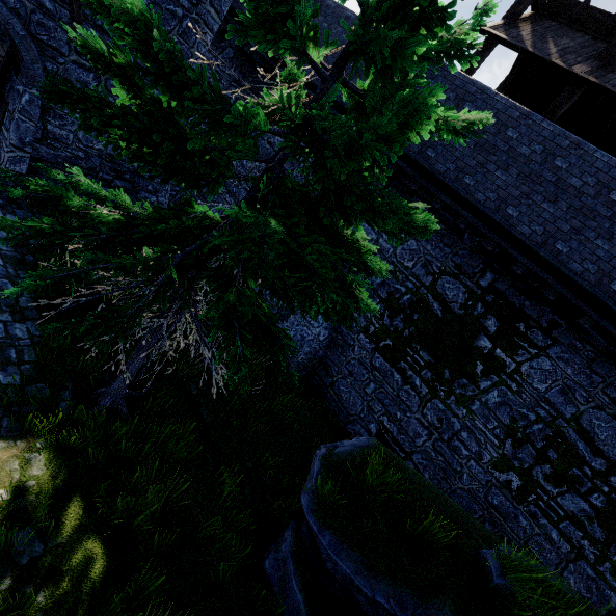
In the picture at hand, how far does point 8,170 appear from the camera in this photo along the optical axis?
4.21 meters

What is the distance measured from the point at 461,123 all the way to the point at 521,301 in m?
7.04

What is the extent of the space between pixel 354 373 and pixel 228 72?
1289 centimetres

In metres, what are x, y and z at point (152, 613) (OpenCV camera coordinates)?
(-2.12, 4.18, 4.54)

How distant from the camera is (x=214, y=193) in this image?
443 cm

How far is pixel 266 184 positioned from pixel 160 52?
1.55 metres

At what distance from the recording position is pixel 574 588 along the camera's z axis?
26.5 ft

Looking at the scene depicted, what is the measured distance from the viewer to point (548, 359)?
8598 mm

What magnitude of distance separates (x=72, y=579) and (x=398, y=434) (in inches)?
345

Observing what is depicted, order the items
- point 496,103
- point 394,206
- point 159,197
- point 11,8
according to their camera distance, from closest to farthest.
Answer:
point 394,206 < point 11,8 < point 496,103 < point 159,197

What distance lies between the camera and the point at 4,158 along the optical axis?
29.5ft

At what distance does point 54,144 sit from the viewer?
9505 millimetres

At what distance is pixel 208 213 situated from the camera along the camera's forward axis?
4.57 m

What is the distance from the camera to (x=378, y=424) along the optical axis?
11.1m

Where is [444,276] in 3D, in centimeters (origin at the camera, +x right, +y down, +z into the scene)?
(420, -95, 1014)

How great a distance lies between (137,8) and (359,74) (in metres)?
10.7

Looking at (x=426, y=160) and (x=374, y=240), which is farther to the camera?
(x=374, y=240)

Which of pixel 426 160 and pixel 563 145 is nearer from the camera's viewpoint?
pixel 563 145

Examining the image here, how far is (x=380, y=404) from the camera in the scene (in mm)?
11043

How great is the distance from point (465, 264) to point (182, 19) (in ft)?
34.1

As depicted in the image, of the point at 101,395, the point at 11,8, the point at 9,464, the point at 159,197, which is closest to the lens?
the point at 9,464

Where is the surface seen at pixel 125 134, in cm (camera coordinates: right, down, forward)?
(-171, -162, 318)

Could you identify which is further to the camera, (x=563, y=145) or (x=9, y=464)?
(x=563, y=145)
